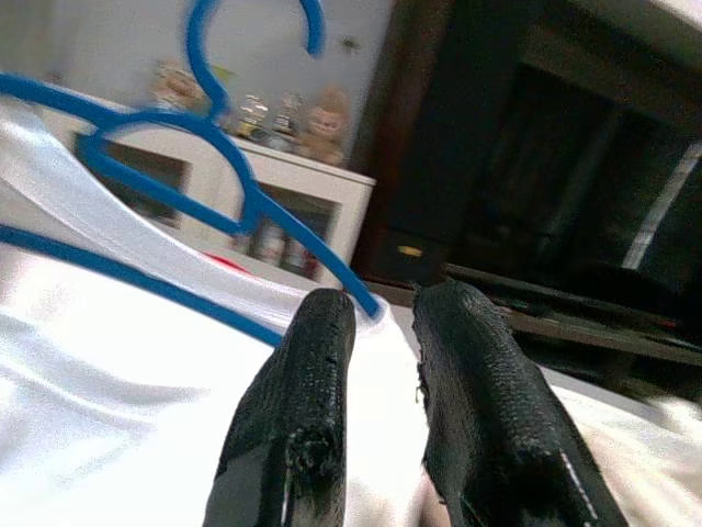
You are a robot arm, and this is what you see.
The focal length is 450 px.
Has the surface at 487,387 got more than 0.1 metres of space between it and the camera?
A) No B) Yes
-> A) No
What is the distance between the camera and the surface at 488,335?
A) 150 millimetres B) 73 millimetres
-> B) 73 millimetres
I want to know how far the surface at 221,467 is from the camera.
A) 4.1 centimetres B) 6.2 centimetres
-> B) 6.2 centimetres
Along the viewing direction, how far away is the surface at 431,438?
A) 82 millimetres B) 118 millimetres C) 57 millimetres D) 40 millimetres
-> A) 82 millimetres
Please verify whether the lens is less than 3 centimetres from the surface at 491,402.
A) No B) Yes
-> A) No
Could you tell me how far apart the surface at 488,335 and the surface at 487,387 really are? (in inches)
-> 0.4 inches.
